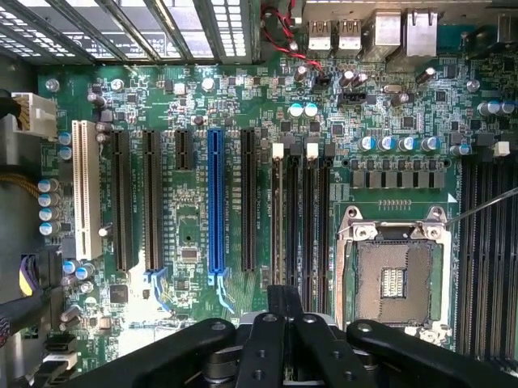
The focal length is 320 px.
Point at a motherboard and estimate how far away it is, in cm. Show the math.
Position in the image: (235, 181)
Edge pixels: (57, 212), (462, 186)
Span in pixels = √((462 − 57)² + (212 − 186)²) = 406 px
Actual span ≈ 26.5 cm
Depth = focal length × actual span / span in pixels = 320 × 26.5 / 406 = 20.9 cm
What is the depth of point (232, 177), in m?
0.207
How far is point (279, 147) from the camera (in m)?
0.189
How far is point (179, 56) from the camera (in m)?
0.193
